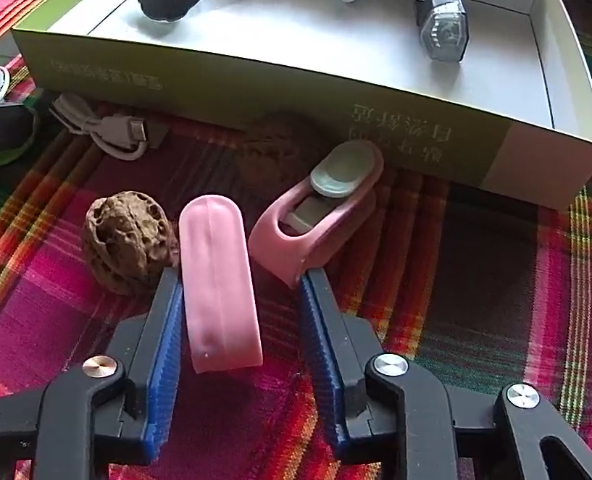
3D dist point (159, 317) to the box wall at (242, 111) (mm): 88
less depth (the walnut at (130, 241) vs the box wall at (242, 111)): walnut
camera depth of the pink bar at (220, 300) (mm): 111
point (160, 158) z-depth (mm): 163
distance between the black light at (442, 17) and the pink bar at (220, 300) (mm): 150
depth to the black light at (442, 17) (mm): 170
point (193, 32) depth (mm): 203
